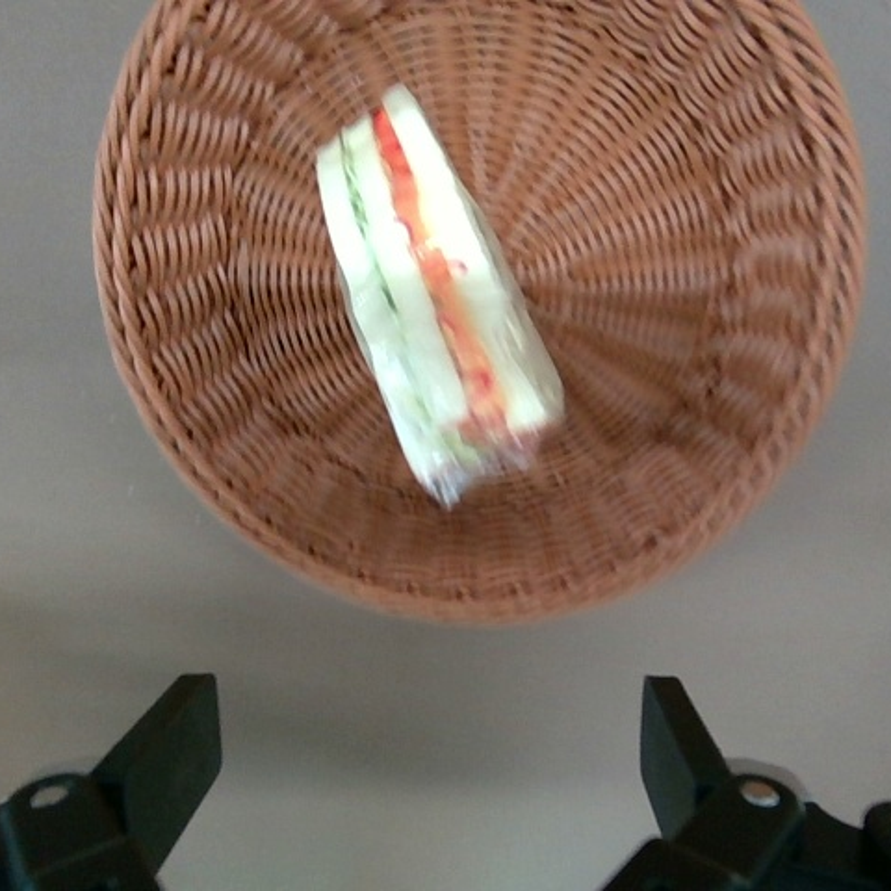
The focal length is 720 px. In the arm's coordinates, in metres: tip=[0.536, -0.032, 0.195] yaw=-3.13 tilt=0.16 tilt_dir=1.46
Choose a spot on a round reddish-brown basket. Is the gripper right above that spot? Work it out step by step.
Round reddish-brown basket: pixel (656, 153)
Spot straight below the gripper: (469, 433)
Offset right in the image ≈ 0.079 m
Offset up in the image ≈ 0.125 m
Image right, in the arm's axes = (cos(yaw), sin(yaw)) = (cos(-3.13), sin(-3.13)) = (-1.000, -0.012)
Image up, in the arm's axes = (-sin(yaw), cos(yaw)) = (0.012, -1.000)
Move = offset right × image right + offset up × image up = 0.079 × (-1.000, -0.012) + 0.125 × (0.012, -1.000) = (-0.077, -0.126) m
New position = tip + move = (0.536, -0.032) + (-0.077, -0.126) = (0.459, -0.158) m
Distance to move = √((-0.077)² + (-0.126)²) = 0.148 m
Lined up (within 0.02 m)? 0.148 ≥ 0.02, so no
